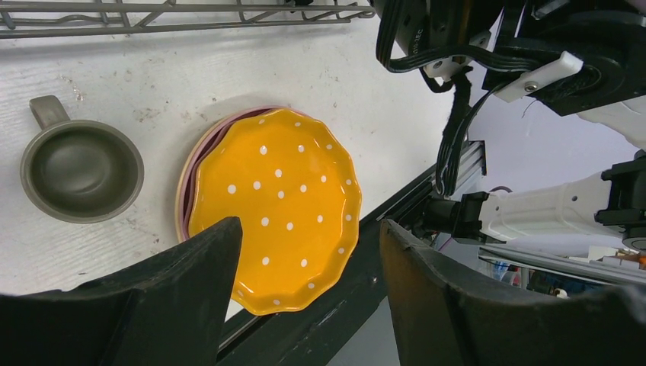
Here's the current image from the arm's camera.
With the dish rack near <32, 19> as the fixed target, is the grey-green cup moved down or up in the image? up
Would the gripper's fingertips need to travel more than 11 centimeters in a straight line to reach the scalloped orange white-dotted plate near <276, 179>? (yes/no) yes
versus the dish rack near <32, 19>, is the scalloped orange white-dotted plate near <276, 179> farther or closer in camera depth? farther
left or right: the grey-green cup position relative to gripper in the image? left
Which direction, right or left, gets the scalloped orange white-dotted plate near <276, 179> over to the dish rack near <32, 19>? left
